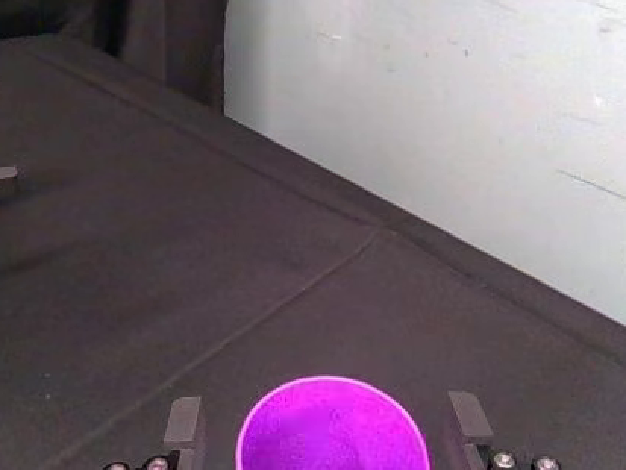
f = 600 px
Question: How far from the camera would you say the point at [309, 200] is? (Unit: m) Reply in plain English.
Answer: The point at [309, 200] is at a depth of 0.505 m.

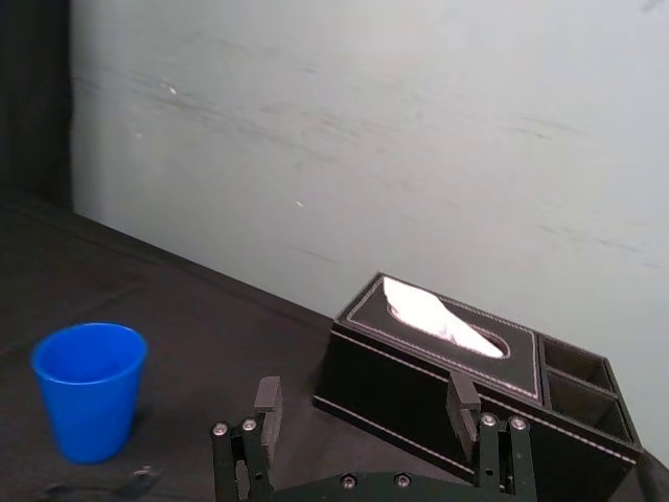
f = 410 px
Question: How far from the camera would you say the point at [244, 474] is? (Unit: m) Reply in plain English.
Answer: The point at [244, 474] is at a depth of 0.295 m.

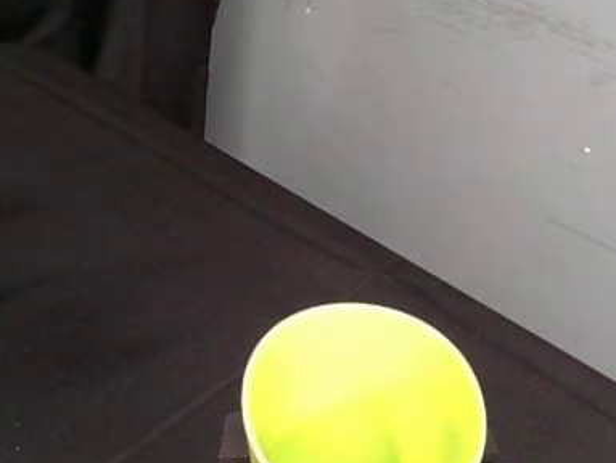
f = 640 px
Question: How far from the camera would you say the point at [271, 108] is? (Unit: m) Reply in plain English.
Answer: The point at [271, 108] is at a depth of 0.943 m.

